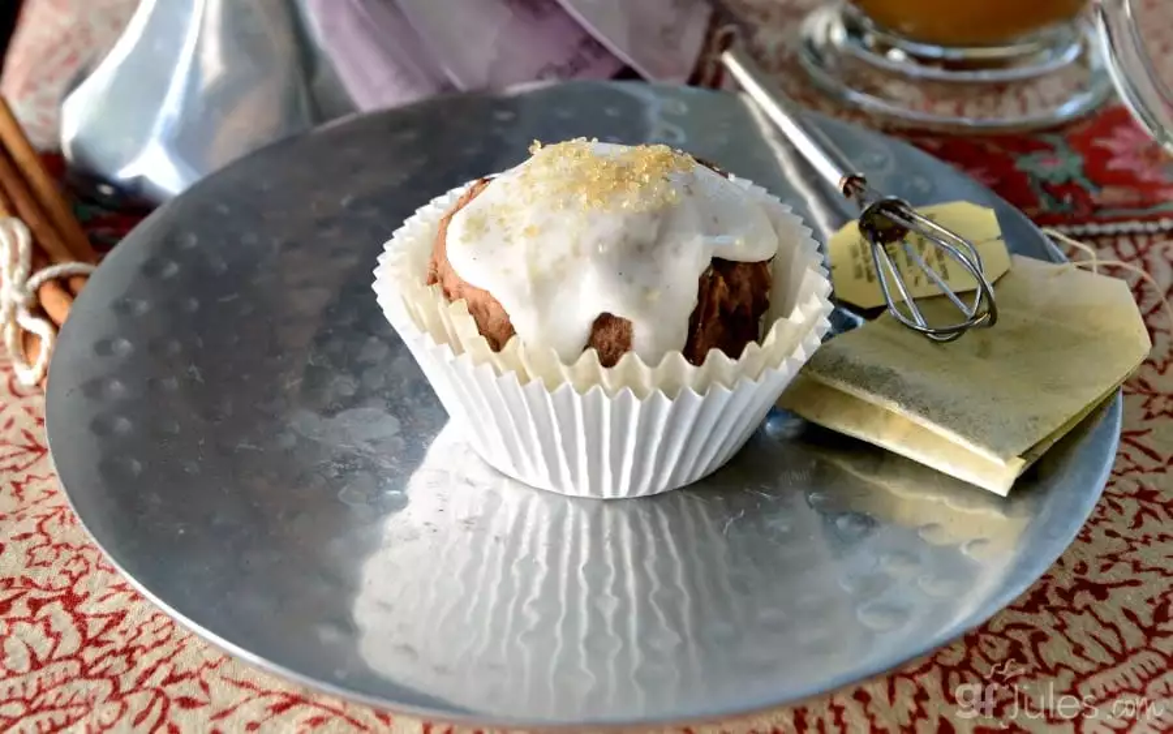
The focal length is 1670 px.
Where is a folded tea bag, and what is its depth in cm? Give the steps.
Position in the image: (982, 376)
Opposite edges: (799, 415), (1146, 331)
Apparent span = √((1146 - 799)² + (415 - 331)²) = 357 px
Real span ≈ 5.5 cm
Distance from the camera = focal length · real span / apparent span = 1670 · 5.5 / 357 = 25.7 cm
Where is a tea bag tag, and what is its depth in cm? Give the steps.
Position in the image: (919, 284)
Opposite edges: (832, 275), (1001, 239)
Apparent span = √((1001 - 832)² + (275 - 239)²) = 173 px
Real span ≈ 3.0 cm
Distance from the camera = focal length · real span / apparent span = 1670 · 3.0 / 173 = 29.0 cm
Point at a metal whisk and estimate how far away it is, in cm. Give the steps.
Position in the image: (875, 214)
Opposite edges: (726, 50), (979, 326)
Apparent span = √((979 - 726)² + (326 - 50)²) = 374 px
Real span ≈ 6.5 cm
Distance from the camera = focal length · real span / apparent span = 1670 · 6.5 / 374 = 29.0 cm
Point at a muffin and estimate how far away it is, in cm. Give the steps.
Position in the image: (605, 316)
Opposite edges: (382, 304), (828, 323)
Apparent span = √((828 - 382)² + (323 - 304)²) = 446 px
Real span ≈ 6.6 cm
Distance from the camera = focal length · real span / apparent span = 1670 · 6.6 / 446 = 24.7 cm
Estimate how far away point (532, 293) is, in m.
0.24
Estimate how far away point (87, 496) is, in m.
0.24
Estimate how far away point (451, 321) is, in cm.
24.8
